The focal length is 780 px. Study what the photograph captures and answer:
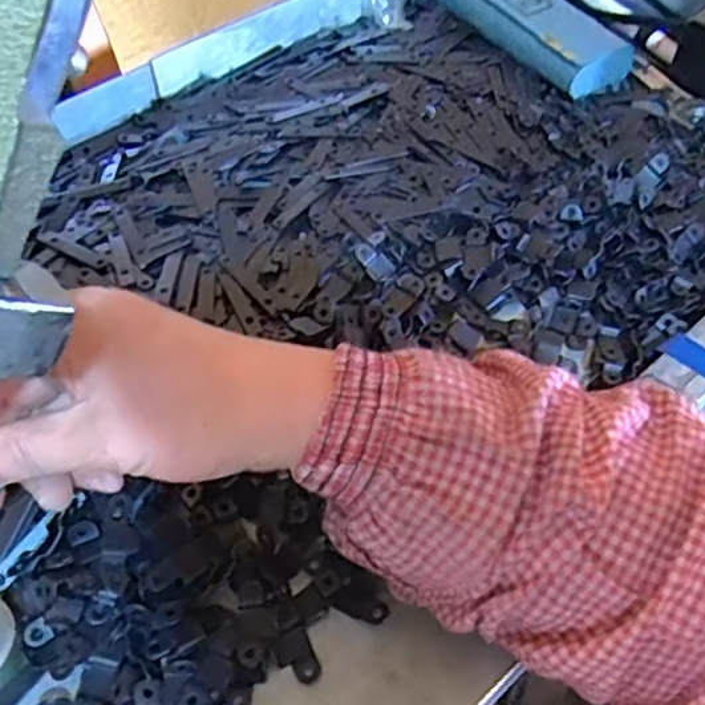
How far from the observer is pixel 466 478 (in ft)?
0.843

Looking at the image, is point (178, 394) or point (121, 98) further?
point (121, 98)

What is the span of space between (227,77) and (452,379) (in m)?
0.351

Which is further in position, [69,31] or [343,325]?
[343,325]

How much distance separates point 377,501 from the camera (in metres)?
0.265

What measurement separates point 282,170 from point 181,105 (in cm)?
9.7

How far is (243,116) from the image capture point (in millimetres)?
507

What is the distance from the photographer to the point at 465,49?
0.567 m

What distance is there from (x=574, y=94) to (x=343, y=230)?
0.683ft

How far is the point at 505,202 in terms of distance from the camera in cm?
45.9

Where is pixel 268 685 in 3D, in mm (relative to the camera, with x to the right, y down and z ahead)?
(-33, 133, 308)

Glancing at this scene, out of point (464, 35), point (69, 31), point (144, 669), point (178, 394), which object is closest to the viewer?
point (69, 31)

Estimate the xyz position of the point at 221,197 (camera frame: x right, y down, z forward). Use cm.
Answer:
(-7.5, -8.9, 45.3)

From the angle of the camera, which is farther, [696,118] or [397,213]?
[696,118]

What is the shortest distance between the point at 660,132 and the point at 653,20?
11.5 centimetres

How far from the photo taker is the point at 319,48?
563mm

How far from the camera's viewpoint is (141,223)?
439 millimetres

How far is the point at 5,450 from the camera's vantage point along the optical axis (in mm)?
269

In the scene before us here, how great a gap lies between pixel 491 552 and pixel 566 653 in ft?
0.173

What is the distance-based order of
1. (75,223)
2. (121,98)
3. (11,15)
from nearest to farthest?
(11,15), (75,223), (121,98)

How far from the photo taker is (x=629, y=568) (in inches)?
10.40

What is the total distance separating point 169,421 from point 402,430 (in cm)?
7.6

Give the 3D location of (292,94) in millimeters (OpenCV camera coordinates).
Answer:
(-39, -170, 525)
